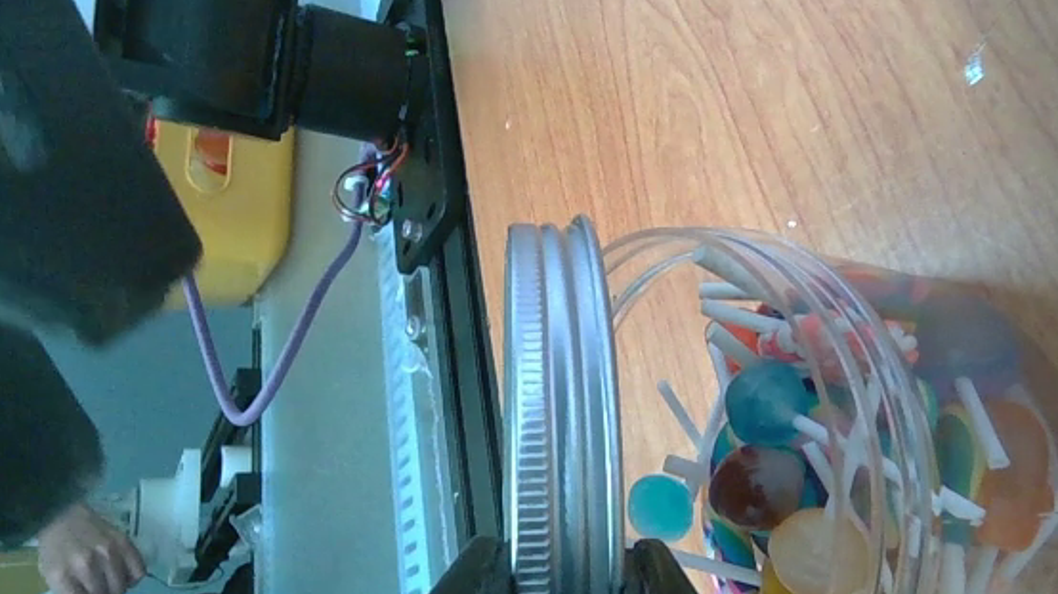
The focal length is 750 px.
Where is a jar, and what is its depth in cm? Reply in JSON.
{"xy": [852, 449], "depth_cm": 10.4}
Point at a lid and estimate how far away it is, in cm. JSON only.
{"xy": [562, 417], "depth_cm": 8.5}
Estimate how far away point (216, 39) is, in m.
0.322
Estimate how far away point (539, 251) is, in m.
0.101
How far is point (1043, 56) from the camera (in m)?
0.130
